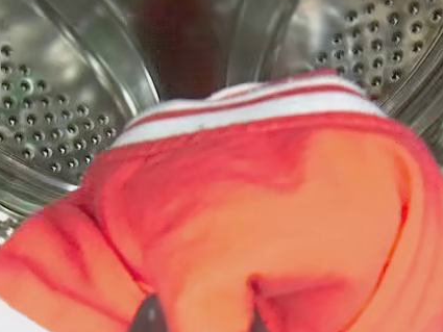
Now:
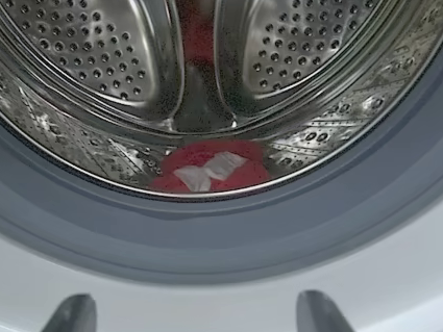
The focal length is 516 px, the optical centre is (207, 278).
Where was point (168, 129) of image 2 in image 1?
hidden
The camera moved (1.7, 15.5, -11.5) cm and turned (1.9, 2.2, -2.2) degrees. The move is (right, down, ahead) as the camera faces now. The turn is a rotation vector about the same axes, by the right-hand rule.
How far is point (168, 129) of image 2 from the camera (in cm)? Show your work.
Match in image 1: hidden, so can't triangulate
Depth by eye ≈ 67.1 cm
